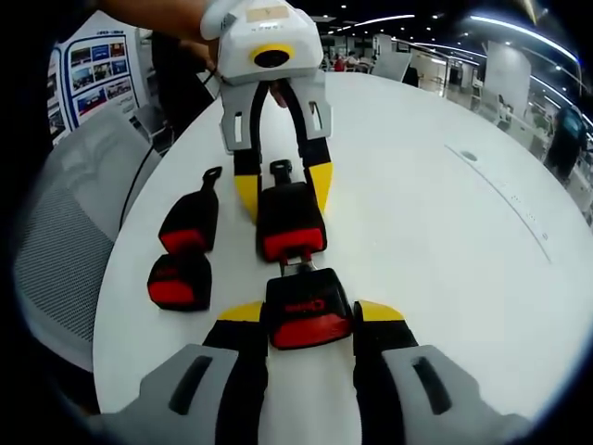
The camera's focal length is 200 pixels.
1. How much farther from the viewer is the spot at (359, 105) than the spot at (321, 156) in mm? Reply in plain English.
Close to 314mm.
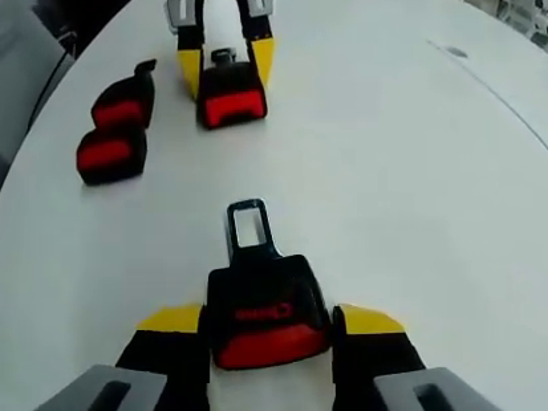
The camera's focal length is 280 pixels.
2. How much farther from the viewer is the spot at (59, 93) than the spot at (158, 106) in mm? Reply in plain English.
Close to 51mm.
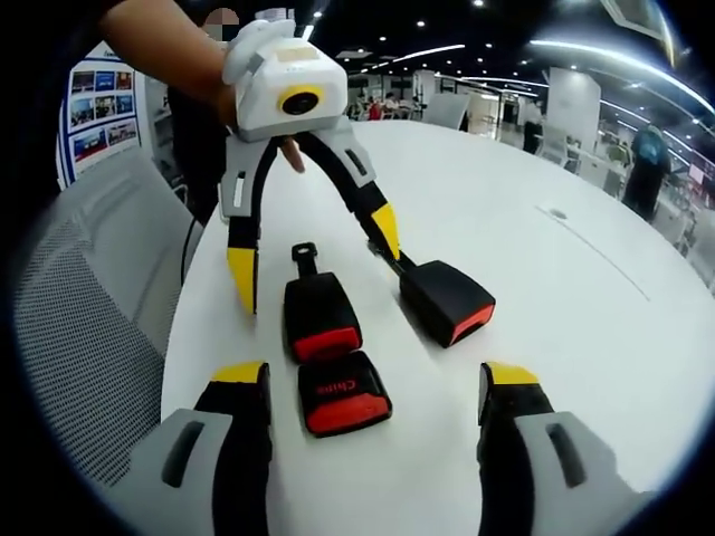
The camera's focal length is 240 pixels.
3. How much farther from the viewer is the spot at (518, 245) than the spot at (492, 323) in mm? Reply in plain English.
Close to 91mm.
